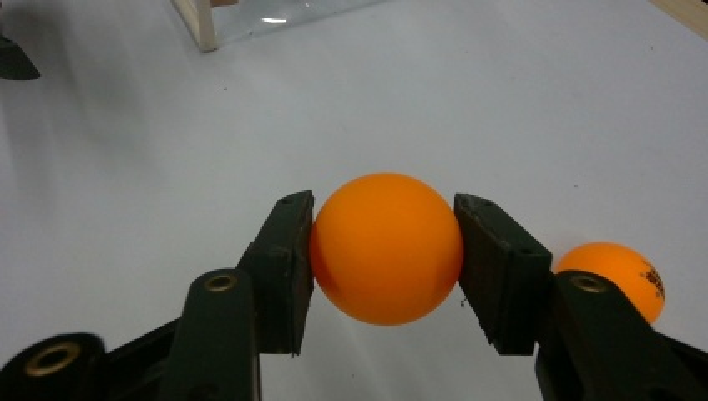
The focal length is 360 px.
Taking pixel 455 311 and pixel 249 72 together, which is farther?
pixel 249 72

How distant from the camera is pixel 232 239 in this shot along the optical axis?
17.7 centimetres

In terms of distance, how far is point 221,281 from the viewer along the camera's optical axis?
2.76 inches

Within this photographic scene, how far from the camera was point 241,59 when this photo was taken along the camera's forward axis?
238mm

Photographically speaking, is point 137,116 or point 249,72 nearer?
point 137,116

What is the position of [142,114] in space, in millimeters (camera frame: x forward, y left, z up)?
(210, 123, 50)

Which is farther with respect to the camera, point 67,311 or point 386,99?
point 386,99

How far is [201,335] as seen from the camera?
0.184 feet

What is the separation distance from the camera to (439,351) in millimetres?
158

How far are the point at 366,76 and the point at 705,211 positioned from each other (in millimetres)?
212

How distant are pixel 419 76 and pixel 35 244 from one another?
231 mm

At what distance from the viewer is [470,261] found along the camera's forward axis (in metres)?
0.086

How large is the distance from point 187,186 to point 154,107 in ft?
0.203

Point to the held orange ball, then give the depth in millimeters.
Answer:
[386,246], 78 millimeters

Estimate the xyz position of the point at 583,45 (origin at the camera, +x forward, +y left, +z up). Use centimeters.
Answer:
(27.0, -17.3, 11.6)

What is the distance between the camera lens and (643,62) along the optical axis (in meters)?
0.265

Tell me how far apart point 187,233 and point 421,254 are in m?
0.137

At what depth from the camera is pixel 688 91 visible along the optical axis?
253 millimetres
